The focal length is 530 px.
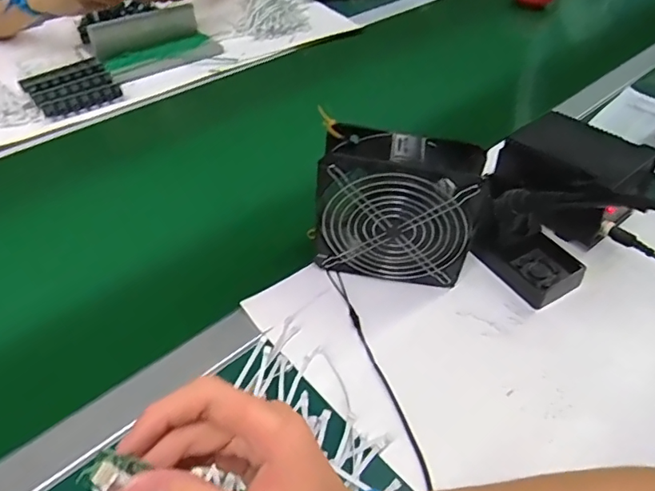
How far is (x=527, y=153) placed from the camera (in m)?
0.60

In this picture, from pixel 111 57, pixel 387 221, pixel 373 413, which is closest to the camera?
pixel 373 413

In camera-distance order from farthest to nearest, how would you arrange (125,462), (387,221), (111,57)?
(111,57)
(387,221)
(125,462)

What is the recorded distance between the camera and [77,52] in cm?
87.1

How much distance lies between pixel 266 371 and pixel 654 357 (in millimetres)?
361

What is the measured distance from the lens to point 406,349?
1.613 feet

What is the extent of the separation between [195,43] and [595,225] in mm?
680

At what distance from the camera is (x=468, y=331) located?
506mm

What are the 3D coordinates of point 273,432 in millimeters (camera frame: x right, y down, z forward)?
(-25, 85, 243)

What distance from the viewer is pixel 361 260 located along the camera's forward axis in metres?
0.54

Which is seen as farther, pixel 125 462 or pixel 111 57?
pixel 111 57

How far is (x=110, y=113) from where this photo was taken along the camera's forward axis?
2.558ft

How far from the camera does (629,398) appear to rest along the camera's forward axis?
1.509 feet

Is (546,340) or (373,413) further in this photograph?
(546,340)

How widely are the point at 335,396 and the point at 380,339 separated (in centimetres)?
7.0

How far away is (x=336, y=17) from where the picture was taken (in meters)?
0.99

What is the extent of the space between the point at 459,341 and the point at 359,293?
0.11 meters

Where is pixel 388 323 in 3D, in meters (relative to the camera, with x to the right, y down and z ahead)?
(0.059, 0.075, 0.506)

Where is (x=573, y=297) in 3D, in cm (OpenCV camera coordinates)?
(24.6, 5.2, 51.9)

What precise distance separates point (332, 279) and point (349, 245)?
0.155 ft

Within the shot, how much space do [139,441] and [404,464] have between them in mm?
246

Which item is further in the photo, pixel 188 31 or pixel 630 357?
pixel 188 31

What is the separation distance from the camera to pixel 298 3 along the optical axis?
1034mm
